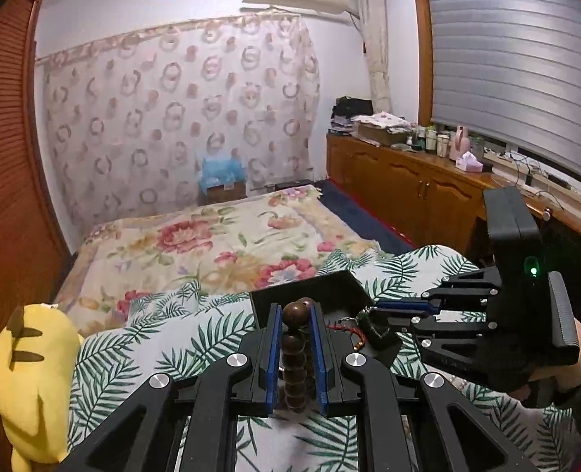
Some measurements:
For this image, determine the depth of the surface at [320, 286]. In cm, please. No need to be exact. It's about 31 cm away.
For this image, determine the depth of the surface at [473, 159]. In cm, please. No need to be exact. It's about 113 cm away.
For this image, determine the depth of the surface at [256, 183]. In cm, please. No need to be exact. It's about 214 cm away.
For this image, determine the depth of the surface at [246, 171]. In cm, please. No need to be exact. It's about 208 cm away.
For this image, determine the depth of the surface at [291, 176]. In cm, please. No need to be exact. It's about 222 cm away.
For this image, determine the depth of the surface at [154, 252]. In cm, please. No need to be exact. It's about 98 cm away.
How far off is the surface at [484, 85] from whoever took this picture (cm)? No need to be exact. Around 110 cm.
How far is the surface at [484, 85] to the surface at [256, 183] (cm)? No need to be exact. About 197 cm, straight-line.
